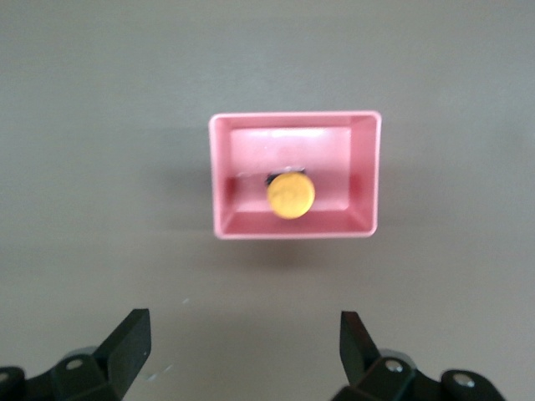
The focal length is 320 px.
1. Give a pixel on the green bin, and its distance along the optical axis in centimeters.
I can't tell, because I don't see any green bin.
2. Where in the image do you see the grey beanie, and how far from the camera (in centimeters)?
There isn't a grey beanie in this view.
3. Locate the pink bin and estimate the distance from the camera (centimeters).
(221, 175), 30.1 centimetres
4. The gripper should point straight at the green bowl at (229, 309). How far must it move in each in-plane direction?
The camera can't see the green bowl from here.
